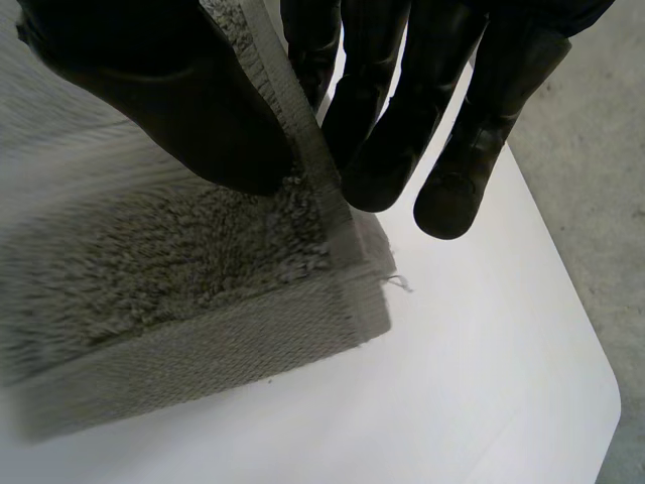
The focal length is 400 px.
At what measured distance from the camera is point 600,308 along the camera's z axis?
55.2 cm

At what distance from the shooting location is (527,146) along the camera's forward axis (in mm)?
574

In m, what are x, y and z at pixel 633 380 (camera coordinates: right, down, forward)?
(0.433, 0.196, 0.542)

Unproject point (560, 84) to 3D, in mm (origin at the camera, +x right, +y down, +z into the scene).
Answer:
(325, -207, 528)

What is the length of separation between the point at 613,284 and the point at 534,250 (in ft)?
0.401

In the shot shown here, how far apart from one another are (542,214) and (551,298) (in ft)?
0.437

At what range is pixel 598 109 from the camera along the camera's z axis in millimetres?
504

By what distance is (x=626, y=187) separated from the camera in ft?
1.643

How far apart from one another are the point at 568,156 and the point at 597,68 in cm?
11.2

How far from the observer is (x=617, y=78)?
48.4 cm

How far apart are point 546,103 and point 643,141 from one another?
124mm

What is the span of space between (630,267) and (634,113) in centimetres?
19.6

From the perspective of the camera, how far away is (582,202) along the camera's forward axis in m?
0.540

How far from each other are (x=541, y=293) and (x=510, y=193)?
5.48 inches

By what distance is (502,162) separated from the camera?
0.556 m

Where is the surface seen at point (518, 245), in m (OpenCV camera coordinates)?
(0.254, 0.009, 0.503)

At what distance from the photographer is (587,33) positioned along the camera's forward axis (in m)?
0.496

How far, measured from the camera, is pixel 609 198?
51.7 centimetres
